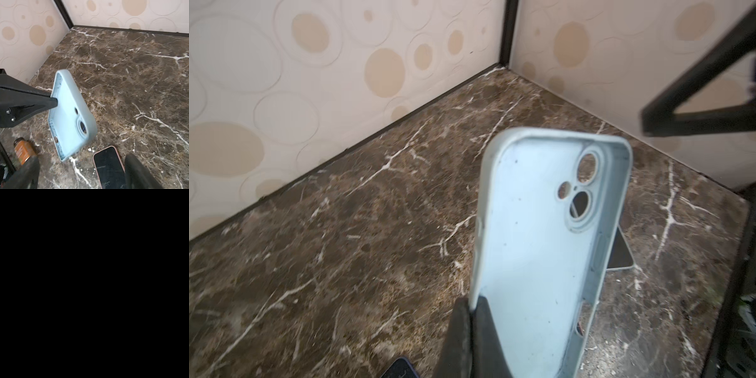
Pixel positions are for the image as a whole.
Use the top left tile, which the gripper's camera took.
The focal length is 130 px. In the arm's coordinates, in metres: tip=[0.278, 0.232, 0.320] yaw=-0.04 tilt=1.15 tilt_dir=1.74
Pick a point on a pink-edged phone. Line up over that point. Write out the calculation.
Pink-edged phone: pixel (109, 173)
Where the gripper would land: (133, 181)
Offset right in the image ≈ -0.057 m
Offset up in the image ≈ 0.018 m
Image right, in the arm's axes = (cos(yaw), sin(yaw)) = (cos(-0.04), sin(-0.04)) = (0.999, -0.040)
Image up, in the arm's axes = (-sin(yaw), cos(yaw)) = (0.040, 0.999)
Move = offset right × image right + offset up × image up = -0.057 × (0.999, -0.040) + 0.018 × (0.040, 0.999) = (-0.056, 0.020) m
Target = tip + move = (0.278, 0.232) + (-0.056, 0.020) = (0.222, 0.252) m
Length of the move = √((-0.056)² + 0.020²) = 0.059 m
Lined up before the move (within 0.02 m)? 0.059 ≥ 0.02, so no
